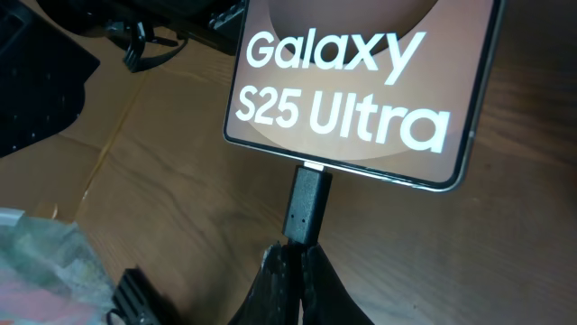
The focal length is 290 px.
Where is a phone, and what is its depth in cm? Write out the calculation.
Location: (361, 71)
Edges: (238, 52), (481, 98)
Size in the image = sqrt((481 - 238)^2 + (98 - 52)^2) = 247 px
Physical size ≈ 6.9 cm
Depth = focal length * physical size / size in the image = 290 * 6.9 / 247 = 8.1 cm
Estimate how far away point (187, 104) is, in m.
0.617
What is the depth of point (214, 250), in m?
0.445
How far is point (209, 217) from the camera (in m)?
0.473
